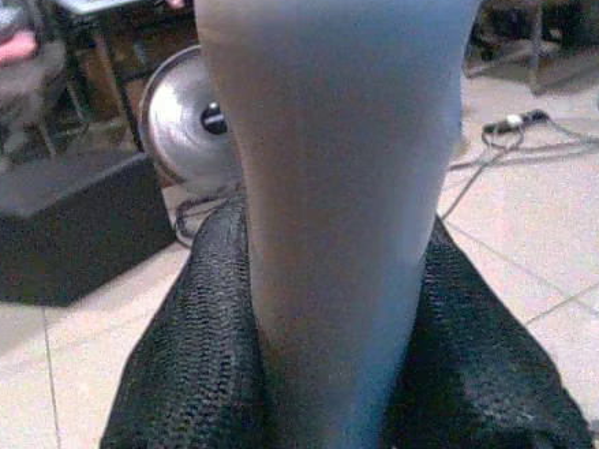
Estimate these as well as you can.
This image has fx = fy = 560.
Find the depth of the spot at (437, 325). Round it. 6 cm
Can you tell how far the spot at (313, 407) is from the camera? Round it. 7 cm
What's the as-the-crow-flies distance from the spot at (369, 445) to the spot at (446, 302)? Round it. 2 cm
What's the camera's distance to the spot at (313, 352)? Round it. 6 cm
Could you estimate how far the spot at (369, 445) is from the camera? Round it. 7 cm
